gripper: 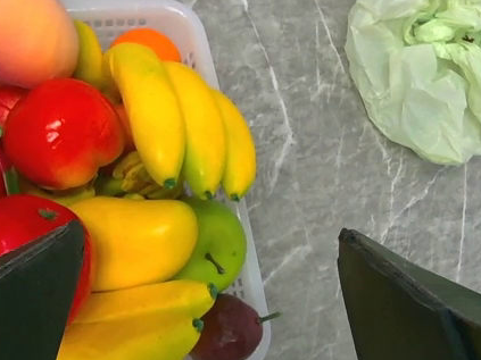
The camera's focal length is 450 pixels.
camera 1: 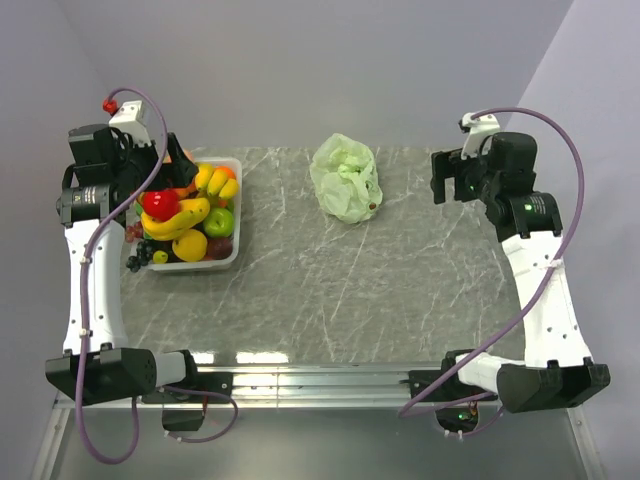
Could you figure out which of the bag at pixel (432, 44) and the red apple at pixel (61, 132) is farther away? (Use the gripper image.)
bag
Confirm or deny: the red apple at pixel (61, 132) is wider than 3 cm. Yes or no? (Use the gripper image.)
yes
